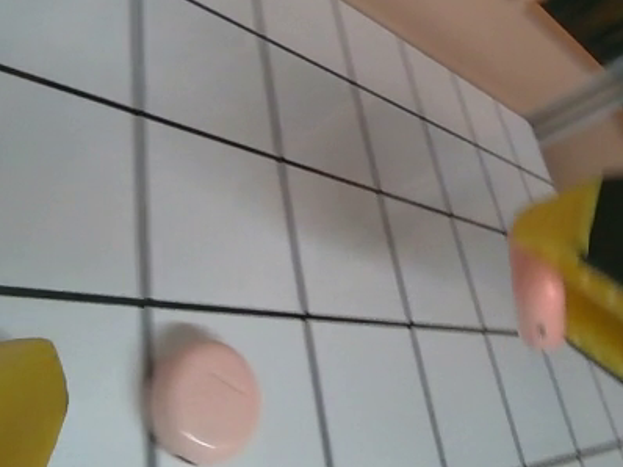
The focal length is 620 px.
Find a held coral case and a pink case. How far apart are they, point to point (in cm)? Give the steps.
Held coral case: at (540, 300), depth ≈ 24.0 cm
Pink case: at (202, 398), depth ≈ 24.7 cm
Difference in the image plane ≈ 13.9 cm
Depth difference = 24.7 − 24.0 = 0.7 cm
Total distance = √(difference in the image plane² + depth difference²) = √(13.9² + 0.7²) = 13.9 cm
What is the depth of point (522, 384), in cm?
49.3
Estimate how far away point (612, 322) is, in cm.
27.6
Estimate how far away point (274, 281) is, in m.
0.337
